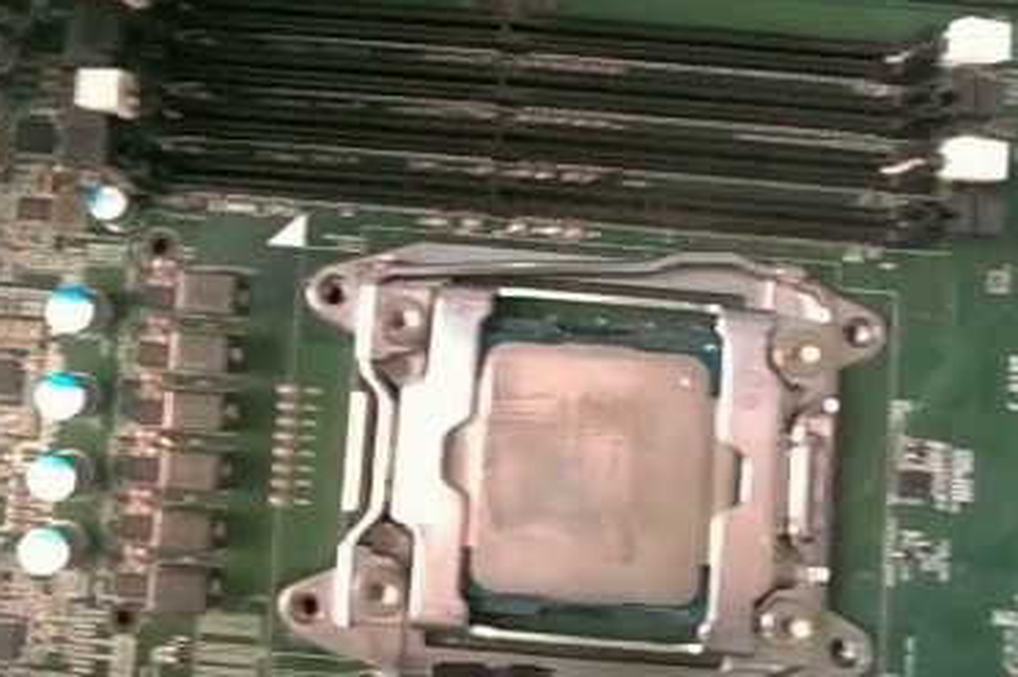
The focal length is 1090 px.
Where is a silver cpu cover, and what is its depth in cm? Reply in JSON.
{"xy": [412, 448], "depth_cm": 18.6}
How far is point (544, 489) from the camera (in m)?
0.18
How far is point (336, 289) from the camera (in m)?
0.20
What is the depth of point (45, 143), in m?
0.20
